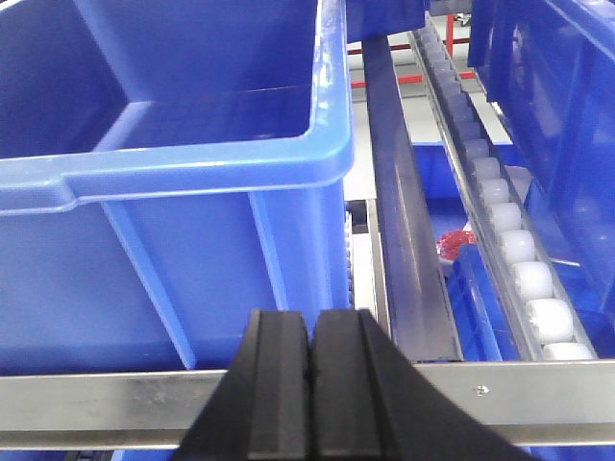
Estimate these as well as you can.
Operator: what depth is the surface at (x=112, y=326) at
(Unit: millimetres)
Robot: 287 millimetres, roughly.
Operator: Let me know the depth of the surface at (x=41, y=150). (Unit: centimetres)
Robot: Looks like 51.3 centimetres.
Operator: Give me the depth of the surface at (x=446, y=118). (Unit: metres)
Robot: Estimated at 0.544 metres.
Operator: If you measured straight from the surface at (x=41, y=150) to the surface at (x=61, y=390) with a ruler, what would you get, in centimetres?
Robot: 30.5 centimetres
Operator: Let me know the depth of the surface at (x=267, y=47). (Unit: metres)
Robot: I'd estimate 0.610 metres.
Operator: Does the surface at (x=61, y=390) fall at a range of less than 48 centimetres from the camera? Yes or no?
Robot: Yes
